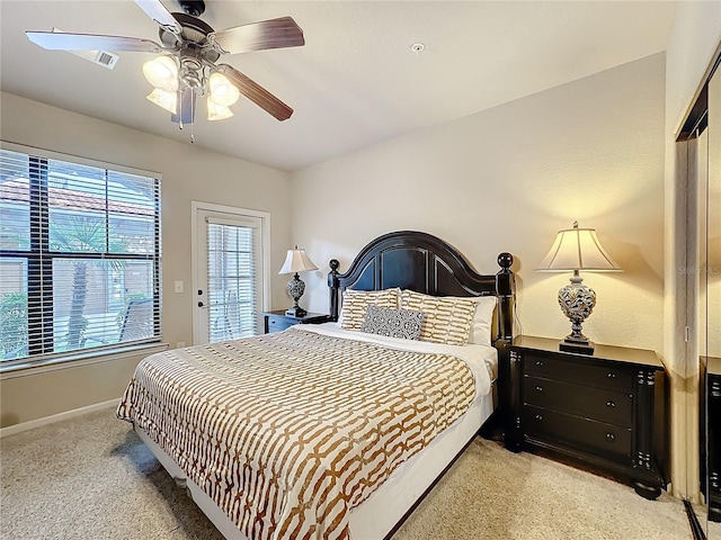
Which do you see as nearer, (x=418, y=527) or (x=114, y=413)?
(x=418, y=527)

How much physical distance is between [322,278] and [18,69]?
3200 mm

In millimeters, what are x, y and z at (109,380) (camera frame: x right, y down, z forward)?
(-2436, 1079, 3119)

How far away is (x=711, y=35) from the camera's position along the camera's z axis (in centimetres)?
132

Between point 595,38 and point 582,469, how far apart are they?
2.75m

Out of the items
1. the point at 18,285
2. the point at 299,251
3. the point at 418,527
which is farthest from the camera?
the point at 299,251

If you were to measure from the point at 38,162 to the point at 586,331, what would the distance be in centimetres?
469

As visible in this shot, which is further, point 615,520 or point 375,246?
point 375,246

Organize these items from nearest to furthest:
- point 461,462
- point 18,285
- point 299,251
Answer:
point 461,462 → point 18,285 → point 299,251

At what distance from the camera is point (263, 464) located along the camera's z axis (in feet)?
3.86

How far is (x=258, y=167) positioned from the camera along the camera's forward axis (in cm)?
435

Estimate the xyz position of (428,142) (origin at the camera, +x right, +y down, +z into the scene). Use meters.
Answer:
(0.69, -1.30, 3.27)

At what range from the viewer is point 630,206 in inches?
88.7

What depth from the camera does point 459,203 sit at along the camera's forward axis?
10.1ft

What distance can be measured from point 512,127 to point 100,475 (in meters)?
3.97

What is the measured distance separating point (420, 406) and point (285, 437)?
2.23ft

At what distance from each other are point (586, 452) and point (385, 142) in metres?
3.25

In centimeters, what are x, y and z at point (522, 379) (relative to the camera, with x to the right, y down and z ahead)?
(114, 77, 226)

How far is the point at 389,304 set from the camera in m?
3.04

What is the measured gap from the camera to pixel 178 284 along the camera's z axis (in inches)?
142

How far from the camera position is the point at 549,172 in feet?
8.48

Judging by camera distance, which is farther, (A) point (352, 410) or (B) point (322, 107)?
(B) point (322, 107)

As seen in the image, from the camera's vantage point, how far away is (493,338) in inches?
110
